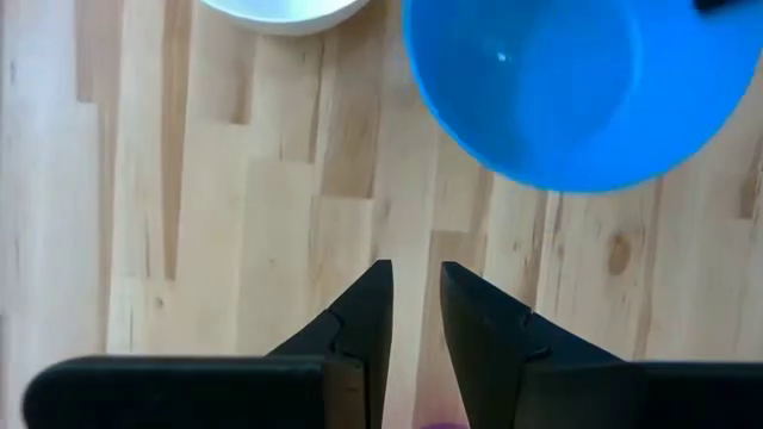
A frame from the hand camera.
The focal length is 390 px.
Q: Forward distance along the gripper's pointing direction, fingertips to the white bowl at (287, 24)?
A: approximately 150 mm
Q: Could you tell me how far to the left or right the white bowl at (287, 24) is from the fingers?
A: left by 67 mm
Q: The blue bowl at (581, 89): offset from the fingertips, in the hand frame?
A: right by 78 mm, up by 52 mm, forward by 86 mm
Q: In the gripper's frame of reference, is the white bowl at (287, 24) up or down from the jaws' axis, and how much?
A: up by 86 mm
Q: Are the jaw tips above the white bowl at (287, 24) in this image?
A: no
